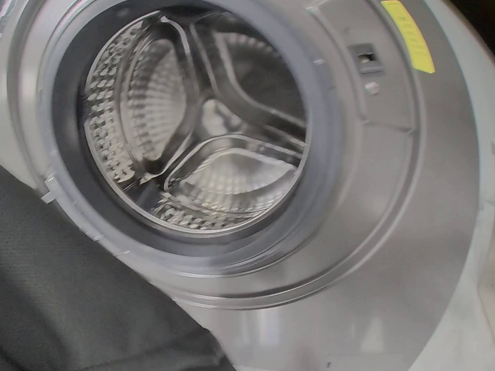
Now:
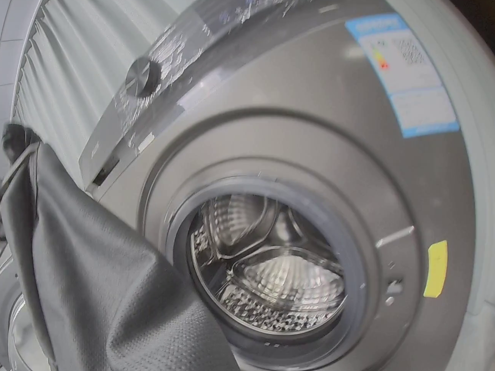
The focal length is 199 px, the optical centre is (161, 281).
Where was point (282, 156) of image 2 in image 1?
out of view
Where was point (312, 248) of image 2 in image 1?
[252, 134]
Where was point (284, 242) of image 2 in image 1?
[217, 135]
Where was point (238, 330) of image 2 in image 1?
[175, 240]
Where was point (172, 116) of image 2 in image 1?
out of view
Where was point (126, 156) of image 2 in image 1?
out of view
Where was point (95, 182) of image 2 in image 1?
out of view
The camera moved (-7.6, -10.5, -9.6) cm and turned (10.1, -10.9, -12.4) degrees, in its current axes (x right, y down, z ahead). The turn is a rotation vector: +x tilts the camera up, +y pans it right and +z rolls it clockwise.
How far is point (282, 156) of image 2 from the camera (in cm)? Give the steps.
Match in image 1: out of view, so can't triangulate
Depth by eye: about 16.1 cm
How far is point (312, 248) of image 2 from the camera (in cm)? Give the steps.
Match in image 1: (252, 134)
Lens distortion: too large to triangulate
Depth by eye: about 41.4 cm
